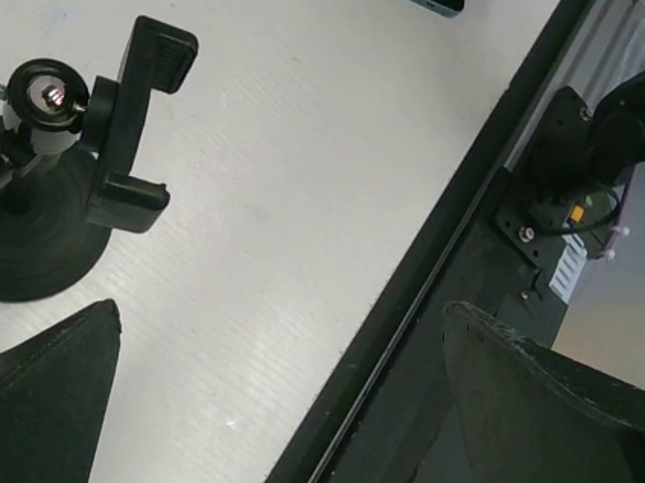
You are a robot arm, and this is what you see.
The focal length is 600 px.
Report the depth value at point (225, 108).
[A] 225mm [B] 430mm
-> B
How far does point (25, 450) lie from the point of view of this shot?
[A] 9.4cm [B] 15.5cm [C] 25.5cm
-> A
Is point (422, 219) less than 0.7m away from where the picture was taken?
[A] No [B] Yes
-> B
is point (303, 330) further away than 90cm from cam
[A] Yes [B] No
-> B
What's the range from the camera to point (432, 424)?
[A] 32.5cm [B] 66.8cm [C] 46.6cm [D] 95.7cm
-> C
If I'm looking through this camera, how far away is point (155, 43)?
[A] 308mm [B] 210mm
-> B
